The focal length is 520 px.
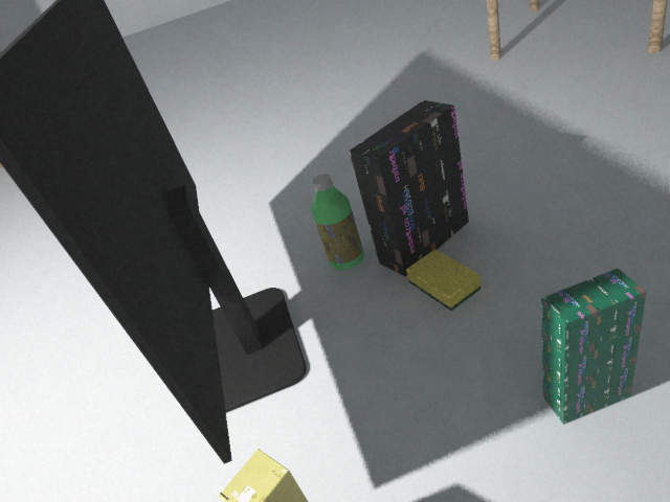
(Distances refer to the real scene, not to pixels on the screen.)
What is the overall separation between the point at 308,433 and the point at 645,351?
42.8 cm

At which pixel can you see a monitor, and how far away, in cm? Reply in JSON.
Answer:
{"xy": [131, 220], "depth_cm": 46.5}

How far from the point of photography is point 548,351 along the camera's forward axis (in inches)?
21.65

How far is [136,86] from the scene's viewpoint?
752mm

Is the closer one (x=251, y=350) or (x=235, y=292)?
(x=235, y=292)

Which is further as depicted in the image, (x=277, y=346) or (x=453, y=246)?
(x=453, y=246)

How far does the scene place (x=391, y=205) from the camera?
2.489 ft

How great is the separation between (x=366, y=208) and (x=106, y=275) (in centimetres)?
50.5

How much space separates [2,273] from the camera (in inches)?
47.52

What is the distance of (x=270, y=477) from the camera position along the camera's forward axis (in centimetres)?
42.0

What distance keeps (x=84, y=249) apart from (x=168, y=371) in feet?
0.40

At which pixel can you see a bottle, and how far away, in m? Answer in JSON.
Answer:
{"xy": [336, 225], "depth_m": 0.839}

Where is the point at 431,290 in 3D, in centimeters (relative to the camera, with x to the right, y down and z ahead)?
(14.5, 5.9, 77.5)

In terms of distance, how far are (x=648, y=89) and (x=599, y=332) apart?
839mm

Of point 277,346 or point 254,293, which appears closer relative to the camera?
point 277,346

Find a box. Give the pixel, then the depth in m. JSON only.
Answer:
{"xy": [412, 184], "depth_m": 0.775}

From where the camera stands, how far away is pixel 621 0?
1.53 metres

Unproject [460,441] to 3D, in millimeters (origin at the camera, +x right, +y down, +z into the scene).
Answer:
(146, 222, 601)

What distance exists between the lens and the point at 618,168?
918 millimetres

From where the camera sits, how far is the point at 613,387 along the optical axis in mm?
569
